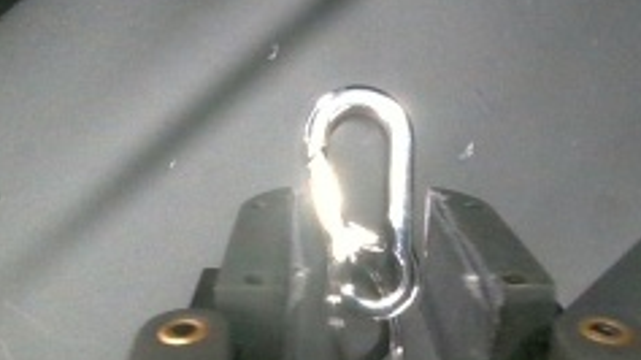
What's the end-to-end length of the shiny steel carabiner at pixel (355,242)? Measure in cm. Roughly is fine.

5

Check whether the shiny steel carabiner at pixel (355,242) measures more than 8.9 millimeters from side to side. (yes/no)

Yes

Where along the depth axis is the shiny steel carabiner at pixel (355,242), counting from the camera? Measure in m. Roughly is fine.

0.11

